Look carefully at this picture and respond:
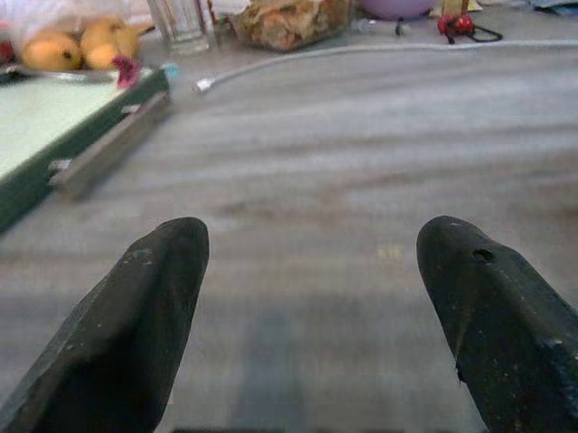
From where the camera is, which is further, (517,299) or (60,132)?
(60,132)

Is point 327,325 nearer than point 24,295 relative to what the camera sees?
Yes

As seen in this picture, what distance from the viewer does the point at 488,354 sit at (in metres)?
0.069

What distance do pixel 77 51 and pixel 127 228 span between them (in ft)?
1.037

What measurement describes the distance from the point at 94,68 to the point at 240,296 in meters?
0.371

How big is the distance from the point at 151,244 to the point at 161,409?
3.3 centimetres

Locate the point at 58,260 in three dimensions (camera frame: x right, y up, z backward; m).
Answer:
(-0.110, -0.021, -0.172)

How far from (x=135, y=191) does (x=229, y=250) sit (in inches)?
3.36

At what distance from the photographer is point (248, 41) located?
43.0 centimetres

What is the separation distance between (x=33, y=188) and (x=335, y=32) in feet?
1.130

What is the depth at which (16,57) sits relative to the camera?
0.400 metres

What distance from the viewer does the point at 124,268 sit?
7.0 centimetres

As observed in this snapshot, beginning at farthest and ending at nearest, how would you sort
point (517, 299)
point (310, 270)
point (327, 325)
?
point (310, 270) → point (327, 325) → point (517, 299)

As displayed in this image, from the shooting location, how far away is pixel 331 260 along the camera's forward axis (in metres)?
0.149

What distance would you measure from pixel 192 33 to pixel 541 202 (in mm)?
451

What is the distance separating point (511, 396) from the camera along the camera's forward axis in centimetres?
6.3

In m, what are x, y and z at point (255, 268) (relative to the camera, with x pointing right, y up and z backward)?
(-0.015, -0.022, -0.151)

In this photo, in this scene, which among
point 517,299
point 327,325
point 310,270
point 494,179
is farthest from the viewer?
point 494,179

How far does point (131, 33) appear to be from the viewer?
0.424m

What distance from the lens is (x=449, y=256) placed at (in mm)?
84

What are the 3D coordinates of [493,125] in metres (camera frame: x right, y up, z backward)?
(0.119, 0.053, -0.217)

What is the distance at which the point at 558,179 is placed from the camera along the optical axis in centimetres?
17.0

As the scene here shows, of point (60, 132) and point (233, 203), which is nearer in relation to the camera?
point (233, 203)
